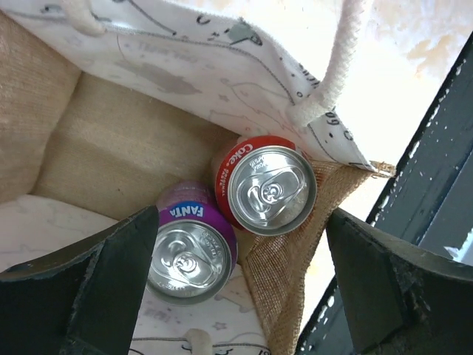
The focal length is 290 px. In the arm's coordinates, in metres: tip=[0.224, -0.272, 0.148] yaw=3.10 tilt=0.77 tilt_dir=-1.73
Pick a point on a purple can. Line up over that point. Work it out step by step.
Purple can: pixel (196, 248)
Going straight down, the gripper lands at: (238, 207)
Offset right in the image ~ -0.025 m
Offset up in the image ~ -0.023 m
Image right, in the arm's axes = (cos(yaw), sin(yaw)) = (cos(3.10), sin(3.10)) = (-0.999, 0.042)
Image up, in the arm's axes = (-sin(yaw), cos(yaw)) = (-0.042, -0.999)
Move = offset right * image right + offset up * image up = -0.025 * (-0.999, 0.042) + (-0.023) * (-0.042, -0.999) = (0.026, 0.022) m
Goal = tip + move = (0.224, -0.272) + (0.026, 0.022) = (0.250, -0.250) m
Distance to move = sqrt(0.026**2 + 0.022**2) = 0.034 m
Lined up before moving (within 0.02 m)? 0.034 >= 0.02, so no
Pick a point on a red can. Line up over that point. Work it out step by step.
Red can: pixel (264, 177)
Going straight down, the gripper lands at: (238, 207)
Offset right in the image ~ 0.015 m
Offset up in the image ~ 0.018 m
Image right, in the arm's axes = (cos(yaw), sin(yaw)) = (cos(3.10), sin(3.10)) = (-0.999, 0.042)
Image up, in the arm's axes = (-sin(yaw), cos(yaw)) = (-0.042, -0.999)
Move = offset right * image right + offset up * image up = 0.015 * (-0.999, 0.042) + 0.018 * (-0.042, -0.999) = (-0.016, -0.017) m
Goal = tip + move = (0.224, -0.272) + (-0.016, -0.017) = (0.208, -0.289) m
Distance to move = sqrt((-0.016)**2 + (-0.017)**2) = 0.023 m
Lined up before moving (within 0.02 m)? 0.023 >= 0.02, so no
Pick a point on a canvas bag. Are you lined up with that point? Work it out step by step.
Canvas bag: pixel (276, 284)
Going straight down, the gripper lands at: (238, 207)
Offset right in the image ~ 0.028 m
Offset up in the image ~ -0.060 m
Image right, in the arm's axes = (cos(yaw), sin(yaw)) = (cos(3.10), sin(3.10)) = (-0.999, 0.042)
Image up, in the arm's axes = (-sin(yaw), cos(yaw)) = (-0.042, -0.999)
Move = offset right * image right + offset up * image up = 0.028 * (-0.999, 0.042) + (-0.060) * (-0.042, -0.999) = (-0.025, 0.061) m
Goal = tip + move = (0.224, -0.272) + (-0.025, 0.061) = (0.199, -0.211) m
Distance to move = sqrt((-0.025)**2 + 0.061**2) = 0.066 m
Lined up (within 0.02 m)? 0.066 >= 0.02, so no
